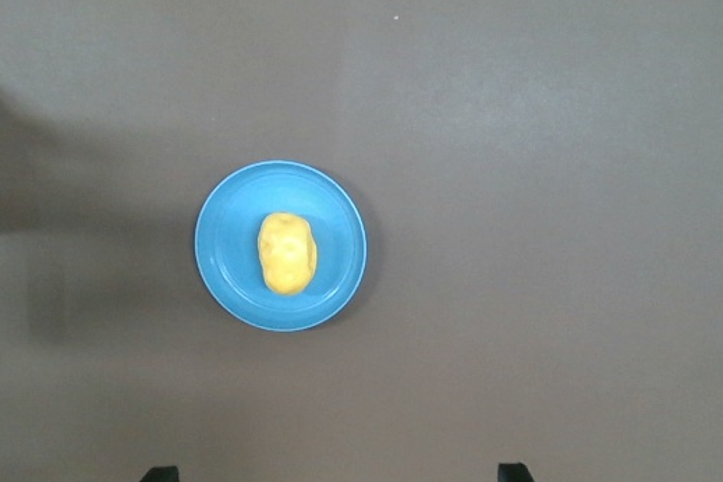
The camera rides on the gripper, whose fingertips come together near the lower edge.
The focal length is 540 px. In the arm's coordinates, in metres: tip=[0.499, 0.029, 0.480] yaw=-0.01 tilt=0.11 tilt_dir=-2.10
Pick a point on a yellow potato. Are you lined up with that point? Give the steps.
Yellow potato: at (286, 247)
Spot straight below the gripper: (383, 243)
Error right in the image ≈ -0.104 m
Error up in the image ≈ 0.005 m
Image right, in the arm's axes = (cos(yaw), sin(yaw)) = (cos(-0.01), sin(-0.01)) = (1.000, -0.010)
Image up, in the arm's axes = (-sin(yaw), cos(yaw)) = (0.010, 1.000)
Move = error right * image right + error up * image up = -0.104 * (1.000, -0.010) + 0.005 * (0.010, 1.000) = (-0.104, 0.006) m
Goal = tip + move = (0.499, 0.029) + (-0.104, 0.006) = (0.395, 0.035) m
Length of the move = sqrt((-0.104)^2 + 0.006^2) = 0.104 m
Lined up (within 0.02 m)? 0.104 >= 0.02, so no
